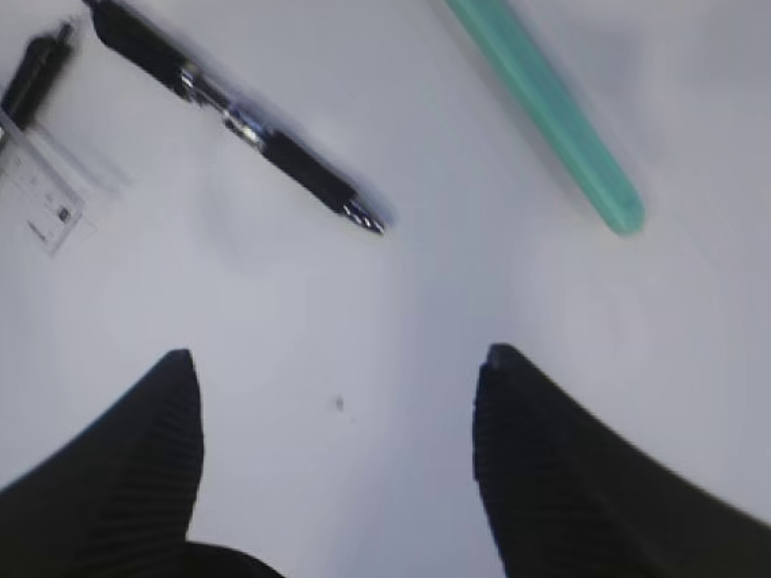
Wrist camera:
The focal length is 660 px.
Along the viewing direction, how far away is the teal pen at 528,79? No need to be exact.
Maybe 0.22 meters.
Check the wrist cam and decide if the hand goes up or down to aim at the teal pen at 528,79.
Needs to go up.
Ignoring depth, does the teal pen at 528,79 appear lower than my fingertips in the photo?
No.
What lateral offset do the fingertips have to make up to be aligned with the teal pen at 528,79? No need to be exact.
From here, 0.07 meters right.
